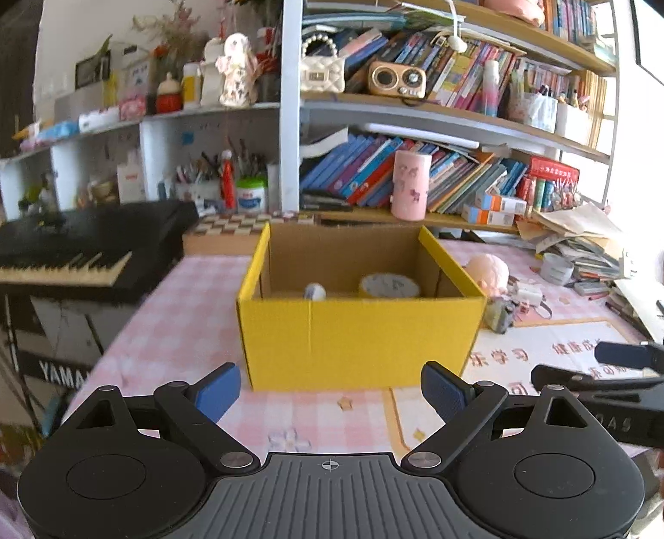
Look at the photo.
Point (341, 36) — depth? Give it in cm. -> Around 59.0 centimetres.
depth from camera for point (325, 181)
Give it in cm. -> Around 78.2 centimetres.
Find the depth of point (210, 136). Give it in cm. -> Around 90.3 centimetres.
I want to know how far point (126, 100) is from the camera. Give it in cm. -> Around 64.9 centimetres.
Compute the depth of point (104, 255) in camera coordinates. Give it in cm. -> Around 55.7 centimetres.
